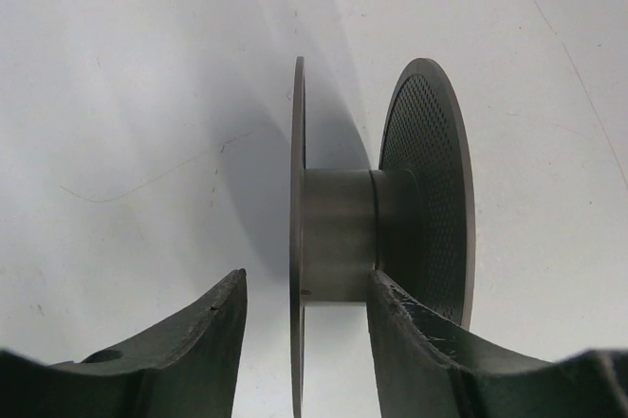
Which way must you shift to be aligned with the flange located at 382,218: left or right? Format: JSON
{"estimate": "right"}
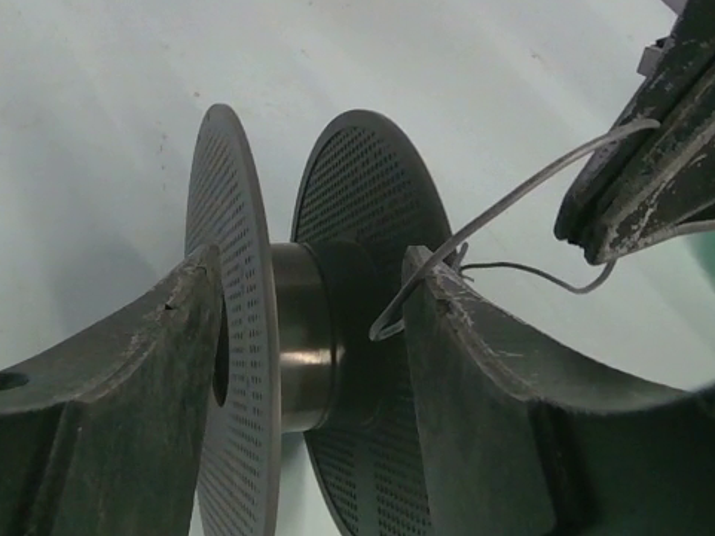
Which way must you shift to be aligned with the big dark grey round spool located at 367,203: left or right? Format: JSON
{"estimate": "right"}
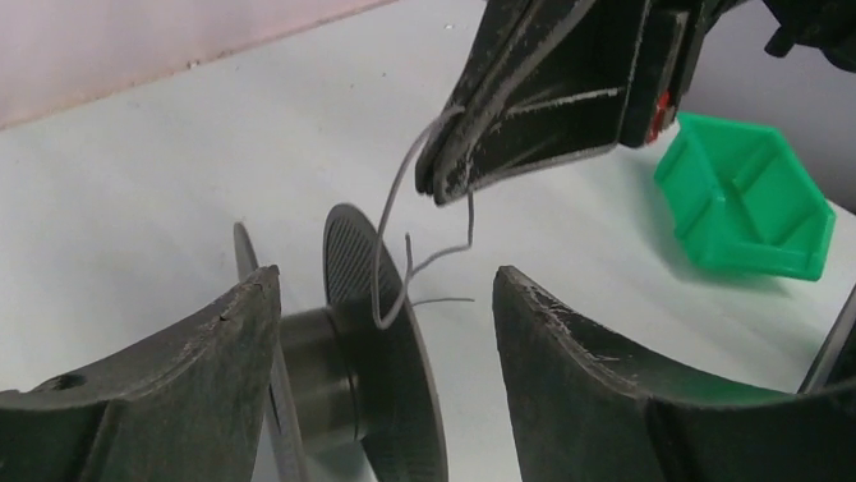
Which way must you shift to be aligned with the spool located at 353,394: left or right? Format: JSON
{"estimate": "left"}
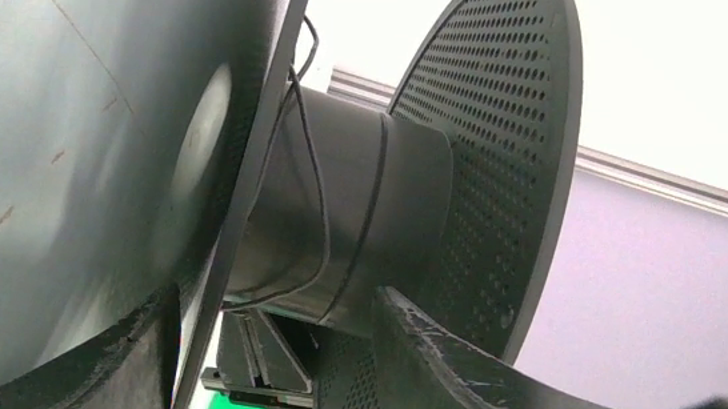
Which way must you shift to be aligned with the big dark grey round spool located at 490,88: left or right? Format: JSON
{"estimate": "right"}
